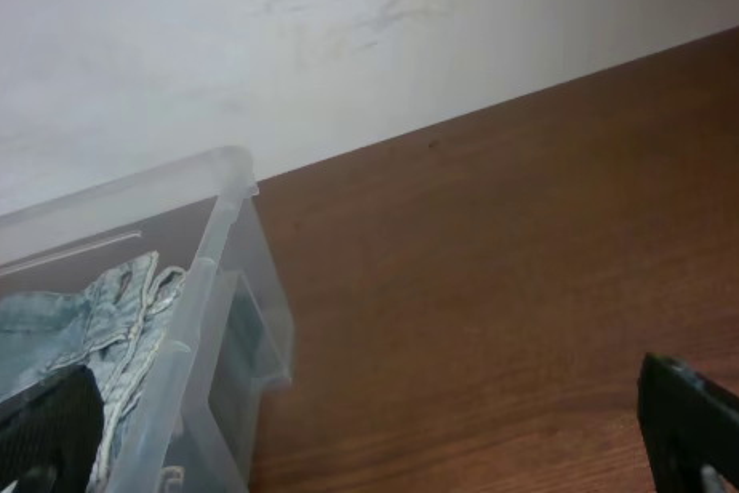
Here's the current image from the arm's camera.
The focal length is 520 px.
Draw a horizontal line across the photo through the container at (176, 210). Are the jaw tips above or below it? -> Below.
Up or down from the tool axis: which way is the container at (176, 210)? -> Down.
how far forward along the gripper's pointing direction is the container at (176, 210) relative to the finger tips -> 245 mm.
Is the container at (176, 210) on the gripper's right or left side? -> Left.
